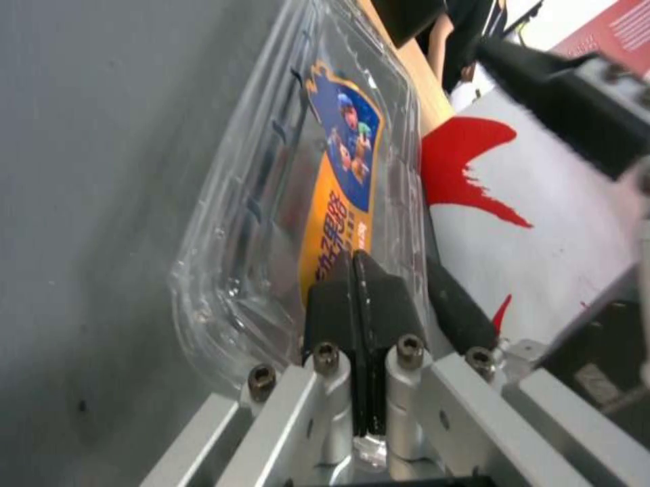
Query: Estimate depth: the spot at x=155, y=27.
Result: It's about 13.5 cm away.
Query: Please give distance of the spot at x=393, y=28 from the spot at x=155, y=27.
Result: I get 41.0 cm.
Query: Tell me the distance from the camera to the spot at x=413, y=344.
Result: It's 9.7 cm away.
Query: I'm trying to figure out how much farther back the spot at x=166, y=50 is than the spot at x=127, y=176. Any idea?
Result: 2.9 cm more distance.
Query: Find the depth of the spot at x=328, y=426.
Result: Close to 9.3 cm.
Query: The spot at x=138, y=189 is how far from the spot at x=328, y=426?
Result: It comes to 8.4 cm.
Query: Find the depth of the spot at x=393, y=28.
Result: I'd estimate 46.9 cm.
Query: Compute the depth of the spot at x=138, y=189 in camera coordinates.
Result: It's about 10.9 cm away.
